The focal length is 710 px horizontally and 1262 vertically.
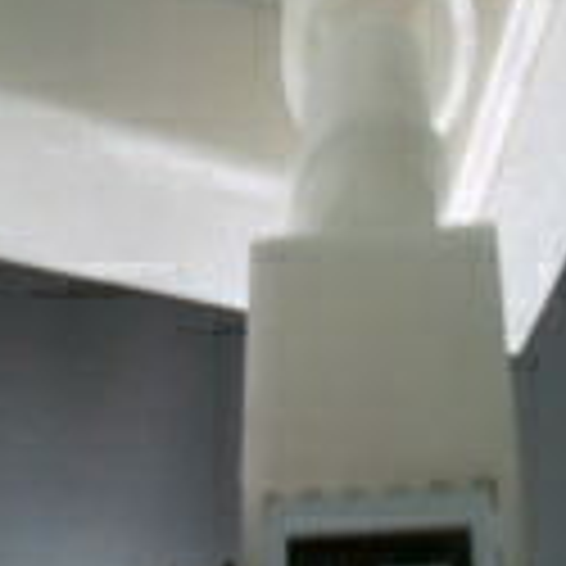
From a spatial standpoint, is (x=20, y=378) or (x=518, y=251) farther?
(x=20, y=378)

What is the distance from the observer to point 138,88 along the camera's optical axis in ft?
0.443

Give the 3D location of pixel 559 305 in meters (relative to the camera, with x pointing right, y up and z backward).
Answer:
(0.078, -0.004, -0.197)

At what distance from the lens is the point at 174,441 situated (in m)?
0.234

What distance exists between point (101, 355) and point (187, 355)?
0.025m

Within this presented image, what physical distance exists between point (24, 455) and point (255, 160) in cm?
13.7

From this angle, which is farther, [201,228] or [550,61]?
[201,228]

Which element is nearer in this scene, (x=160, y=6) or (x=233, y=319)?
(x=160, y=6)

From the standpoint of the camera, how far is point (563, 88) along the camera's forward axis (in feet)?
0.399

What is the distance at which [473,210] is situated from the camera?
0.137 metres

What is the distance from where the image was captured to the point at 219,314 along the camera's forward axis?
0.203 metres

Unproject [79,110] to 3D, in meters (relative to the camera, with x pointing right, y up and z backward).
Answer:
(-0.036, 0.017, -0.131)

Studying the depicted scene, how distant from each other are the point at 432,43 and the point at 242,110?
0.038 meters

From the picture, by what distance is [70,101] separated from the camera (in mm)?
131

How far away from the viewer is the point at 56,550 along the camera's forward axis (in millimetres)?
268

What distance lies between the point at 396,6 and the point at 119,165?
0.054 meters

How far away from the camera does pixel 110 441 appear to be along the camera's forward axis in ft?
0.768

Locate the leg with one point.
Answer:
[382,346]
